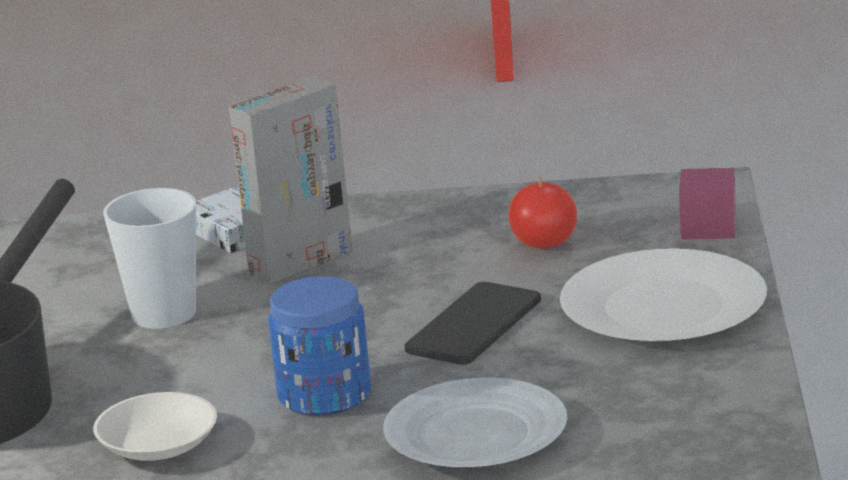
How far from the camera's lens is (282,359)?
2580 mm

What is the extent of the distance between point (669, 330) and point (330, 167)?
1.305 feet

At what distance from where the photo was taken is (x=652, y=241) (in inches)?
113.00

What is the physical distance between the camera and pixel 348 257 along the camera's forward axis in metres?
2.89

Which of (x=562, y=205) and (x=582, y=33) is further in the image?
(x=582, y=33)

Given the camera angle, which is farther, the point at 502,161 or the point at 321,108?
the point at 502,161

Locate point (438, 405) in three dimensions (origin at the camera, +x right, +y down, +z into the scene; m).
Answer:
(0.013, 0.148, 2.575)

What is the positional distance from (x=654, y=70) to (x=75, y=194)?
1.16 metres

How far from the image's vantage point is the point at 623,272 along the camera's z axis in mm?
2788

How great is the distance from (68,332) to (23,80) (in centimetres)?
307.6

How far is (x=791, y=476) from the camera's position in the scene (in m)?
2.43

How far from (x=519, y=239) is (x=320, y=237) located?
0.20 meters

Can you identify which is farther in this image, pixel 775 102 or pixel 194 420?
pixel 775 102

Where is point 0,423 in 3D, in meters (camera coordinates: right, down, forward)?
(-0.382, 0.165, 2.588)

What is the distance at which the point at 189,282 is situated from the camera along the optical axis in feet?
9.11

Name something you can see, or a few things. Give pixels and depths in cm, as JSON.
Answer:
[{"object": "plate", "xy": [475, 422], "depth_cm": 255.2}, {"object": "jar", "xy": [319, 346], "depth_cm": 255.9}]

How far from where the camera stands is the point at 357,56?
5.77m

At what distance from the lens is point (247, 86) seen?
18.618 ft
